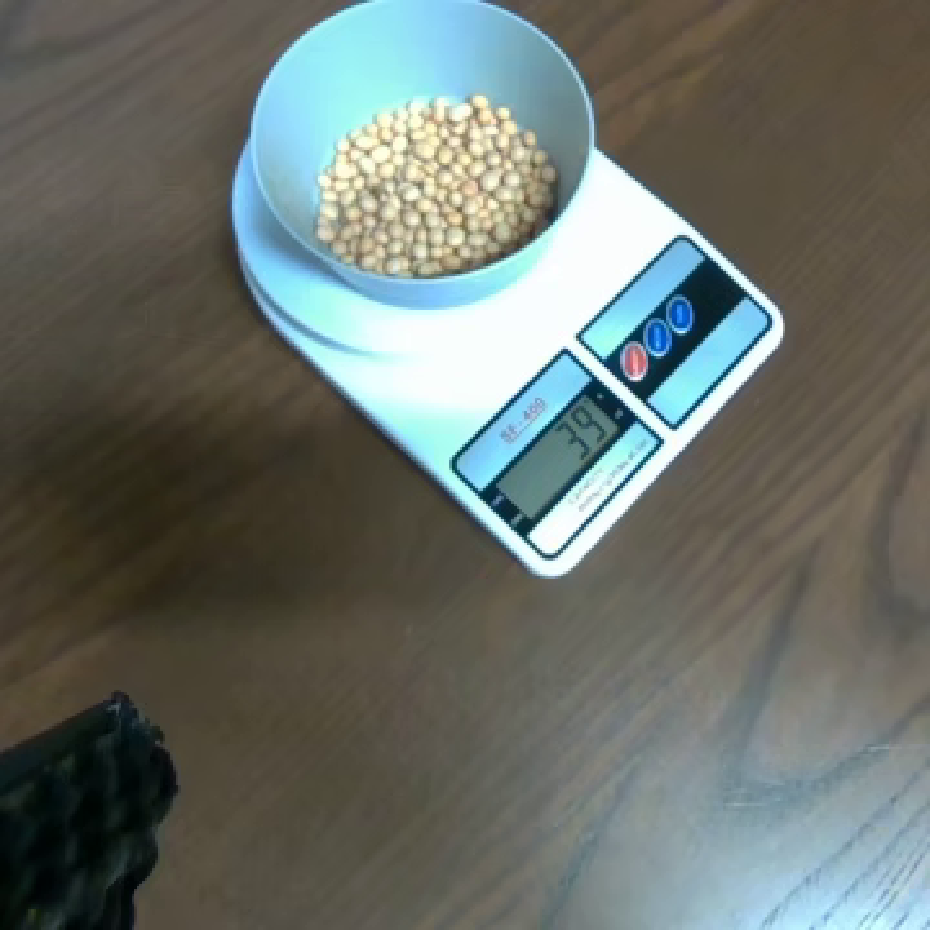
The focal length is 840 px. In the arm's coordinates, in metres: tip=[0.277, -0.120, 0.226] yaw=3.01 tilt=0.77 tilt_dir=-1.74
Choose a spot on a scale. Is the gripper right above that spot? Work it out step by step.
Scale: pixel (543, 391)
Spot straight below the gripper: (535, 744)
Gap right in the picture: about 0.000 m
Gap up in the picture: about 0.134 m
Picture right, in the arm's axes = (cos(yaw), sin(yaw)) = (cos(3.01), sin(3.01)) = (-0.991, 0.131)
Picture up, in the arm's axes = (-sin(yaw), cos(yaw)) = (-0.131, -0.991)
Move = gap right * picture right + gap up * picture up = 0.000 * (-0.991, 0.131) + 0.134 * (-0.131, -0.991) = (-0.018, -0.133) m
Goal = tip + move = (0.277, -0.120) + (-0.018, -0.133) = (0.259, -0.253) m
Length of the move = sqrt((-0.018)^2 + (-0.133)^2) = 0.134 m
Lined up (within 0.02 m)? 0.134 >= 0.02, so no
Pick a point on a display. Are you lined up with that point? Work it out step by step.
Display: pixel (585, 430)
Spot straight below the gripper: (535, 744)
Gap right in the picture: about 0.017 m
Gap up in the picture: about 0.119 m
Picture right, in the arm's axes = (cos(yaw), sin(yaw)) = (cos(3.01), sin(3.01)) = (-0.991, 0.131)
Picture up, in the arm's axes = (-sin(yaw), cos(yaw)) = (-0.131, -0.991)
Move = gap right * picture right + gap up * picture up = 0.017 * (-0.991, 0.131) + 0.119 * (-0.131, -0.991) = (-0.032, -0.116) m
Goal = tip + move = (0.277, -0.120) + (-0.032, -0.116) = (0.245, -0.236) m
Length of the move = sqrt((-0.032)^2 + (-0.116)^2) = 0.120 m
Lined up (within 0.02 m)? 0.120 >= 0.02, so no
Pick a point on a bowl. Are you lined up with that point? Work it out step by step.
Bowl: pixel (393, 52)
Spot straight below the gripper: (535, 744)
Gap right in the picture: about -0.060 m
Gap up in the picture: about 0.253 m
Picture right, in the arm's axes = (cos(yaw), sin(yaw)) = (cos(3.01), sin(3.01)) = (-0.991, 0.131)
Picture up, in the arm's axes = (-sin(yaw), cos(yaw)) = (-0.131, -0.991)
Move = gap right * picture right + gap up * picture up = -0.060 * (-0.991, 0.131) + 0.253 * (-0.131, -0.991) = (0.026, -0.259) m
Goal = tip + move = (0.277, -0.120) + (0.026, -0.259) = (0.303, -0.379) m
Length of the move = sqrt(0.026^2 + (-0.259)^2) = 0.260 m
Lined up (within 0.02 m)? 0.260 >= 0.02, so no
